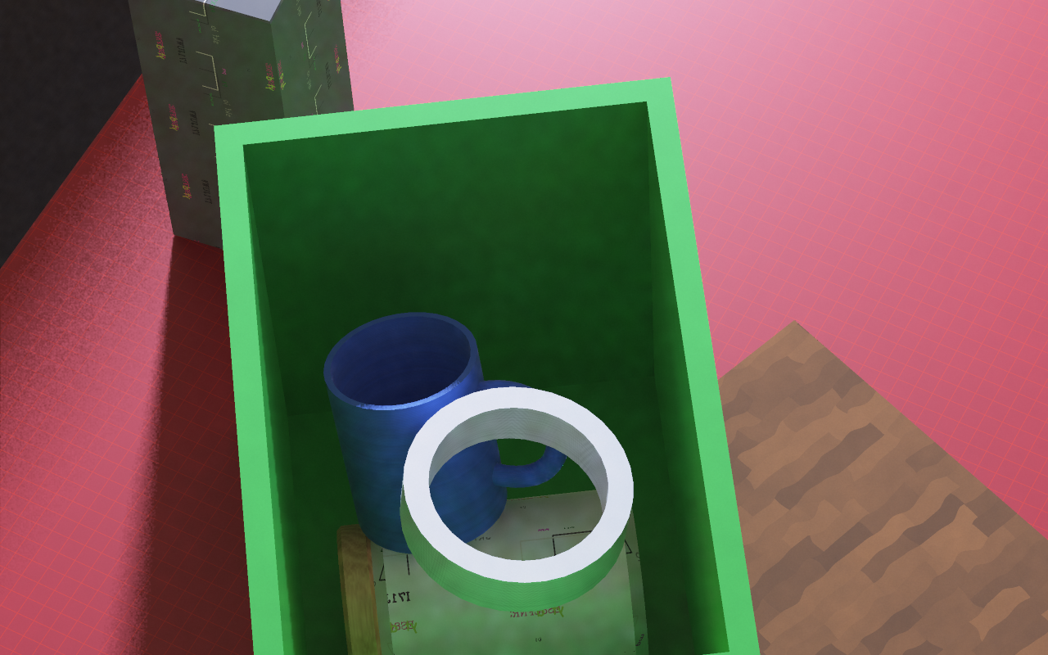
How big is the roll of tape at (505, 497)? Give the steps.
Physical span ≈ 9.7 cm
Edge pixels: (403, 476), (628, 522)
Apparent span = sqrt((628 - 403)^2 + (522 - 476)^2) = 230 px
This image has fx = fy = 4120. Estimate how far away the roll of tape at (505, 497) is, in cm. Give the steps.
Distance = focal length * physical span / apparent span = 4120 * 9.7 / 230 = 173.8 cm
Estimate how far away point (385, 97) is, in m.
2.072
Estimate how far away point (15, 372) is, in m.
1.988
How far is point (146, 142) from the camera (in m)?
2.062
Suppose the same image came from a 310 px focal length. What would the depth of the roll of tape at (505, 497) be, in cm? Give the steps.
Distance = focal length * physical span / apparent span = 310 * 9.7 / 230 = 13.1 cm
